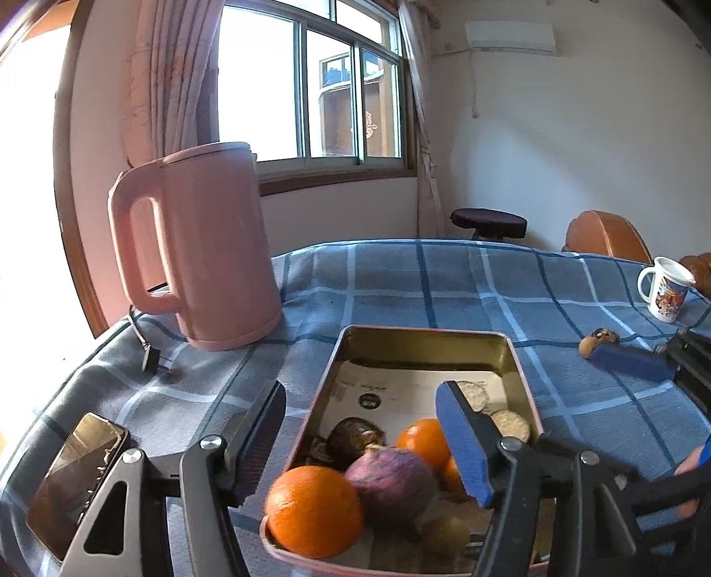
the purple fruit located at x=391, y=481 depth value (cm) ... 11.6
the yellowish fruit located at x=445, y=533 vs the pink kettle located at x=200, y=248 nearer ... yellowish fruit
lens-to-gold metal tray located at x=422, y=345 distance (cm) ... 25.7
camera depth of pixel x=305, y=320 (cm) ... 35.4
